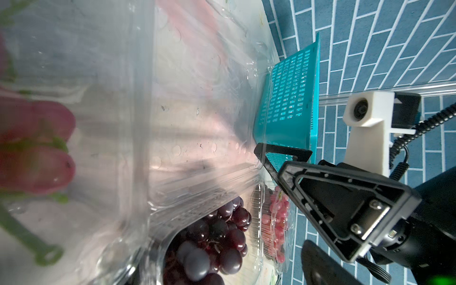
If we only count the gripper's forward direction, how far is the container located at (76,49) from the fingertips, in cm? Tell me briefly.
4.6cm more.
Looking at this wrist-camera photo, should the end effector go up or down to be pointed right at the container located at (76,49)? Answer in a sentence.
The answer is up.
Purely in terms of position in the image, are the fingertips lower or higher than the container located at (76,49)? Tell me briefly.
The fingertips are lower in the image.
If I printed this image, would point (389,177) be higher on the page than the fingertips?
Yes.
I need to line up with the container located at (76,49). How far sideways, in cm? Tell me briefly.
Estimate: 8.5cm left.
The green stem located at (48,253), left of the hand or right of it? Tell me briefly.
My answer: left.
